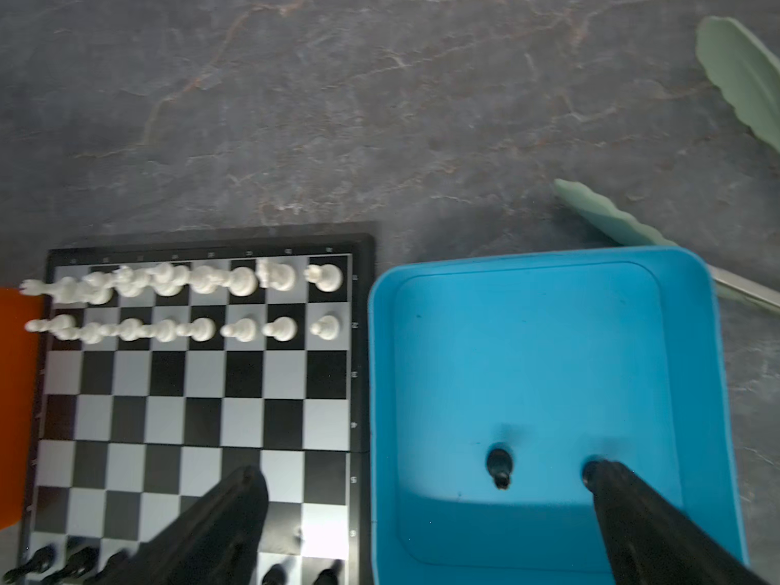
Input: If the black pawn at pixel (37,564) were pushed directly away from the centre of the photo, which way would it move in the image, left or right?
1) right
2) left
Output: 2)
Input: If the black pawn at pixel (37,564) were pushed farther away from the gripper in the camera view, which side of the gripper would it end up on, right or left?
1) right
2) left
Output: 2)
